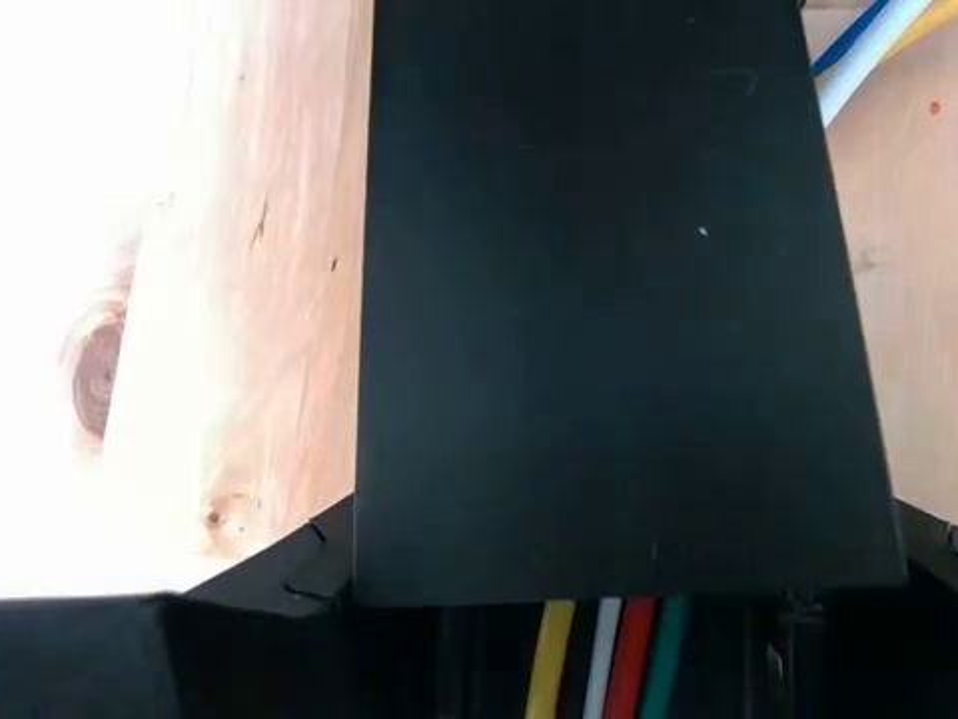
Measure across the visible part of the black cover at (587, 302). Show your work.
Physical size ≈ 5.2 cm
Opposite edges: (366, 302), (855, 302)
Size in the image = 855 - 366 = 489 px
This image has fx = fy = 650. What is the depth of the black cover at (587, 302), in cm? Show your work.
Depth = focal length × physical size / size in the image = 650 × 5.2 / 489 = 6.9 cm
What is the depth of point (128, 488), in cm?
13.2
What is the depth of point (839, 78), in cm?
11.3
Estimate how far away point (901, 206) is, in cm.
11.5
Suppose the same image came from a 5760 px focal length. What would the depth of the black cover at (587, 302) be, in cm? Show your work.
Depth = focal length × physical size / size in the image = 5760 × 5.2 / 489 = 61.3 cm
